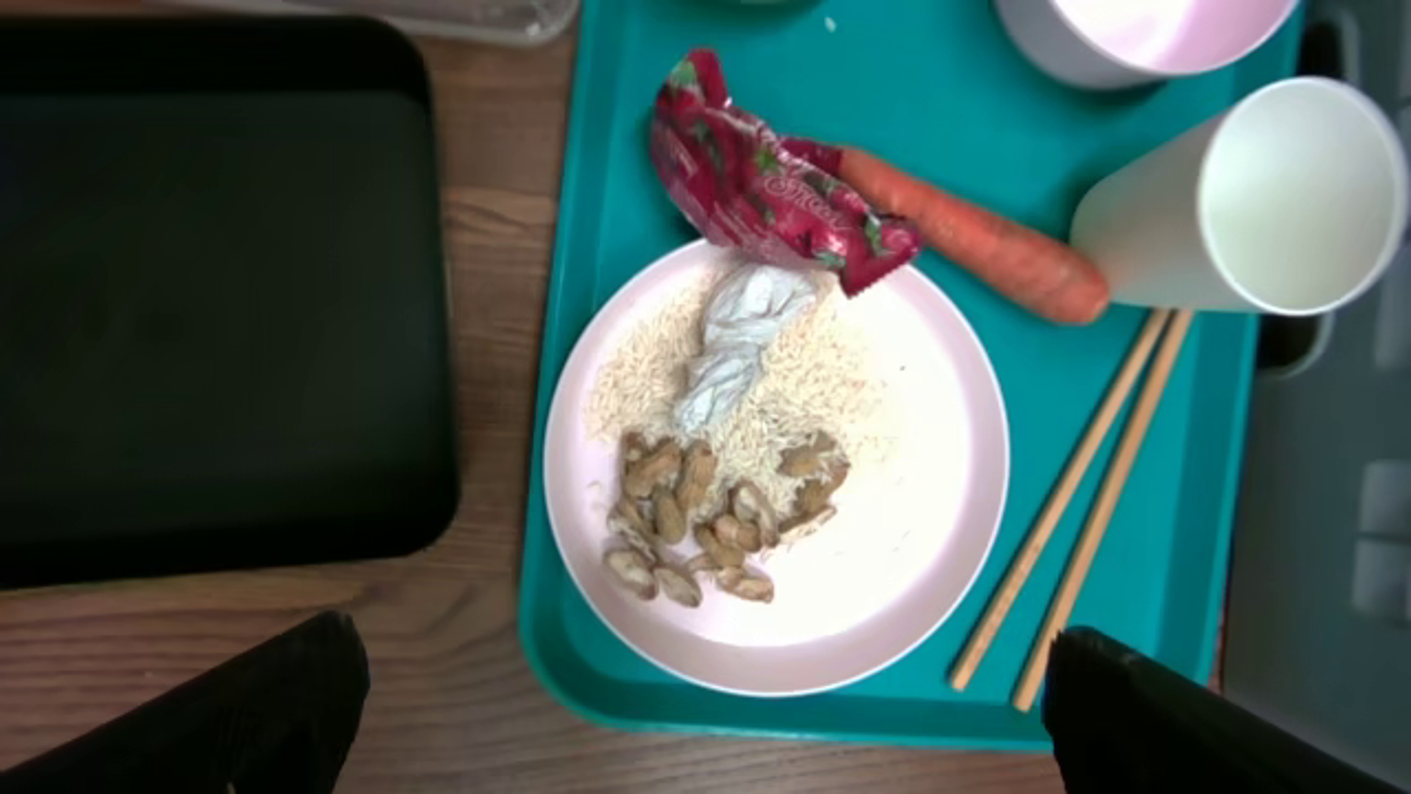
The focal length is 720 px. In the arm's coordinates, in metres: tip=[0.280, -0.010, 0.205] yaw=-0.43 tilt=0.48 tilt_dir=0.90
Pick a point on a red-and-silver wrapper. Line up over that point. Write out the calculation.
Red-and-silver wrapper: pixel (761, 184)
Spot straight below the gripper: (645, 489)
Offset right in the picture ≈ 0.034 m
Offset up in the picture ≈ 0.105 m
Picture right, in the arm's axes = (cos(yaw), sin(yaw)) = (cos(-0.43), sin(-0.43)) = (0.909, -0.417)
Picture up, in the arm's axes = (-sin(yaw), cos(yaw)) = (0.417, 0.909)
Move = offset right × picture right + offset up × picture up = 0.034 × (0.909, -0.417) + 0.105 × (0.417, 0.909) = (0.075, 0.081) m
Target = tip + move = (0.280, -0.010) + (0.075, 0.081) = (0.355, 0.071) m
Length of the move = √(0.075² + 0.081²) = 0.110 m
Already lined up (within 0.02 m)? 0.110 ≥ 0.02, so no
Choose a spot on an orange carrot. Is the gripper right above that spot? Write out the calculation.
Orange carrot: pixel (982, 234)
Spot straight below the gripper: (645, 489)
Offset right in the picture ≈ 0.132 m
Offset up in the picture ≈ 0.102 m
Picture right, in the arm's axes = (cos(yaw), sin(yaw)) = (cos(-0.43), sin(-0.43)) = (0.909, -0.417)
Picture up, in the arm's axes = (-sin(yaw), cos(yaw)) = (0.417, 0.909)
Move = offset right × picture right + offset up × picture up = 0.132 × (0.909, -0.417) + 0.102 × (0.417, 0.909) = (0.163, 0.038) m
Target = tip + move = (0.280, -0.010) + (0.163, 0.038) = (0.443, 0.028) m
Length of the move = √(0.163² + 0.038²) = 0.167 m
Lined up (within 0.02 m)? 0.167 ≥ 0.02, so no
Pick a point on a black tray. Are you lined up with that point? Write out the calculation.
Black tray: pixel (208, 287)
Spot straight below the gripper: (645, 489)
Offset right in the picture ≈ -0.169 m
Offset up in the picture ≈ 0.075 m
Picture right, in the arm's axes = (cos(yaw), sin(yaw)) = (cos(-0.43), sin(-0.43)) = (0.909, -0.417)
Picture up, in the arm's axes = (-sin(yaw), cos(yaw)) = (0.417, 0.909)
Move = offset right × picture right + offset up × picture up = -0.169 × (0.909, -0.417) + 0.075 × (0.417, 0.909) = (-0.122, 0.139) m
Target = tip + move = (0.280, -0.010) + (-0.122, 0.139) = (0.158, 0.129) m
Length of the move = √((-0.122)² + 0.139²) = 0.185 m
Lined up (within 0.02 m)? 0.185 ≥ 0.02, so no
